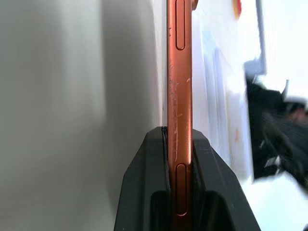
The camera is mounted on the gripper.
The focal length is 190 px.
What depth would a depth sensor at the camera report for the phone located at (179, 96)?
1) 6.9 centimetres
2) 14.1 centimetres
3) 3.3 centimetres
1
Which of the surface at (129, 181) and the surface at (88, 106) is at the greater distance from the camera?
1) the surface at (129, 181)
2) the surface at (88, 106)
2
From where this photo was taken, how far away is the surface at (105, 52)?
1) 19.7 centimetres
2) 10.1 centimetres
2
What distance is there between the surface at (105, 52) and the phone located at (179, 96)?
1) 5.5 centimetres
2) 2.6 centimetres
1
